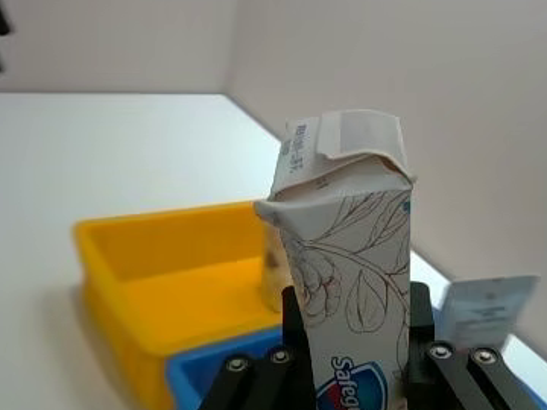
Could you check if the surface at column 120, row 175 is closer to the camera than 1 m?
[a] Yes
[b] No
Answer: [a] Yes
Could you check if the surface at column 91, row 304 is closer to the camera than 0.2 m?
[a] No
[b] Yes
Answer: [a] No
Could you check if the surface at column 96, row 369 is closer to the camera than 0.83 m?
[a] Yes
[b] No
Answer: [a] Yes
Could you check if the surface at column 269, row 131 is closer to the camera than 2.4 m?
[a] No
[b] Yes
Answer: [b] Yes
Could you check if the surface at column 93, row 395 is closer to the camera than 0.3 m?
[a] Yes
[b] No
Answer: [b] No
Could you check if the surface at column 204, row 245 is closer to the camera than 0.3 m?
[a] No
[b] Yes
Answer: [a] No
